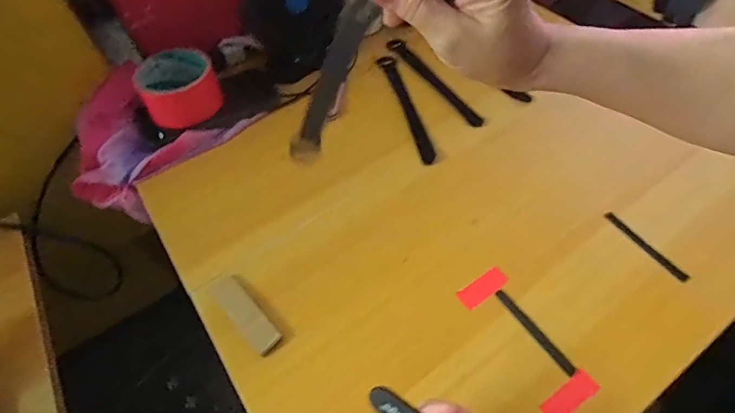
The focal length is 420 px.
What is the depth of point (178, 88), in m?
0.474
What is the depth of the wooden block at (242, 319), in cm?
37.2
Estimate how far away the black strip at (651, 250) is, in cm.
39.2
